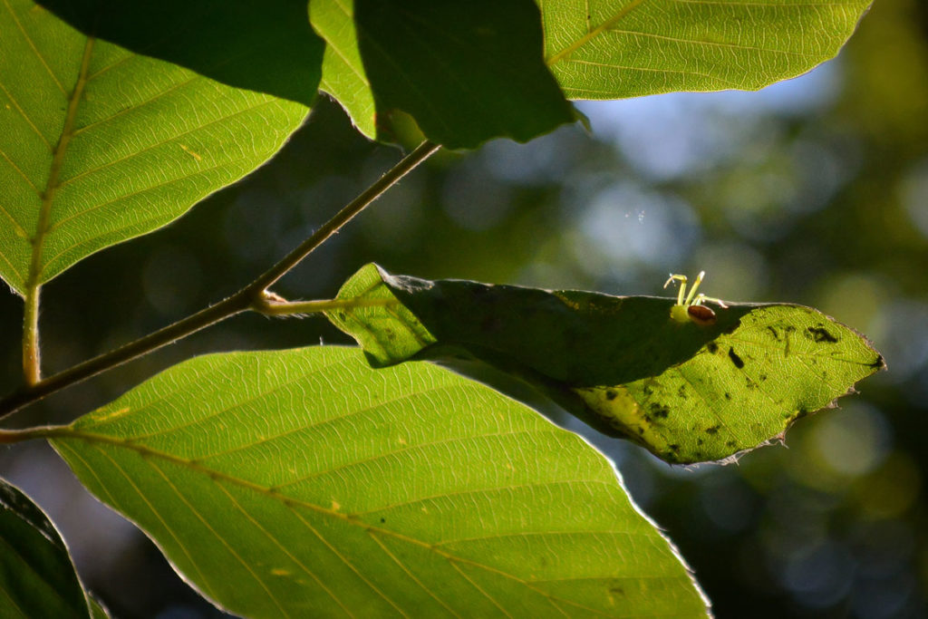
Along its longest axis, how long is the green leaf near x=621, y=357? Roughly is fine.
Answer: Approximately 0.07 meters
